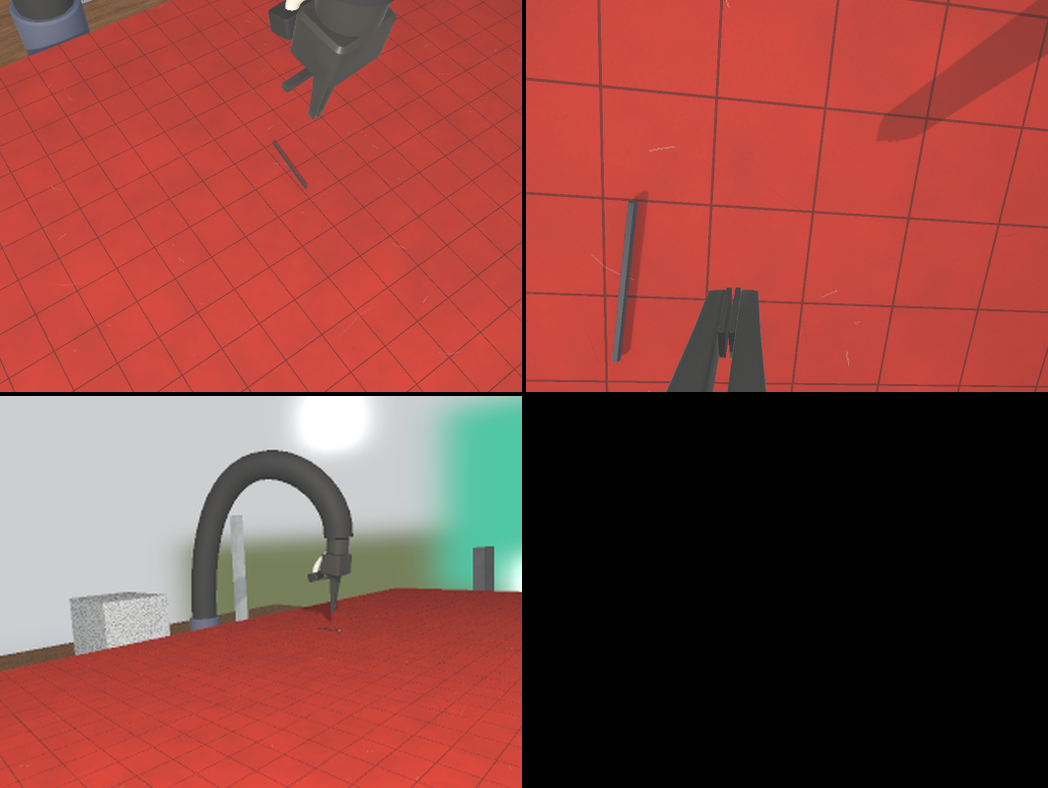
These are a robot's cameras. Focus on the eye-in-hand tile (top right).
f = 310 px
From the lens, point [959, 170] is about 5 in away.
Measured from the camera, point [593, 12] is 4 in away.
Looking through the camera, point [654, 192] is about 5 in away.
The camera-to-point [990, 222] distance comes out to 5 in.
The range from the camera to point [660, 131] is 4 in.
